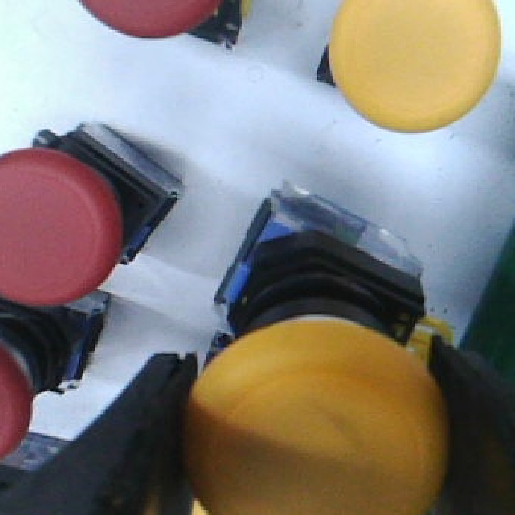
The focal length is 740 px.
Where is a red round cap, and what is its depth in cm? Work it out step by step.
Location: (41, 220)
Opposite edges: (40, 149), (40, 305)
Apparent size = 305 − 149 = 156 px
True size ≈ 3.8 cm
Depth = focal length × true size / apparent size = 740 × 3.8 / 156 = 18.0 cm
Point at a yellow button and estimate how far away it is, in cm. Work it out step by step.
Location: (415, 40)
Opposite edges: (330, 43), (500, 43)
Apparent size = 500 − 330 = 170 px
True size ≈ 3.8 cm
Depth = focal length × true size / apparent size = 740 × 3.8 / 170 = 16.5 cm
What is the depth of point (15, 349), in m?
0.198
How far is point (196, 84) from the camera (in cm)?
24.3
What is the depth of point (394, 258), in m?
0.181
